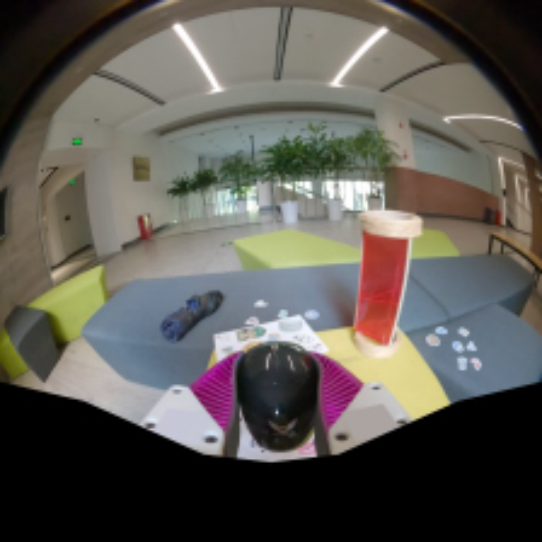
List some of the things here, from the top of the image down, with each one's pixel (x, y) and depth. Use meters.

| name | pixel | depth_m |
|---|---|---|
| framed picture | [141, 165] | 4.214 |
| green potted plant | [235, 170] | 5.537 |
| green potted plant | [202, 180] | 5.579 |
| green potted plant | [180, 189] | 5.570 |
| red fire extinguisher box | [143, 221] | 4.378 |
| green ottoman | [281, 248] | 1.165 |
| folded blue umbrella | [173, 327] | 0.501 |
| small sticker | [431, 339] | 0.390 |

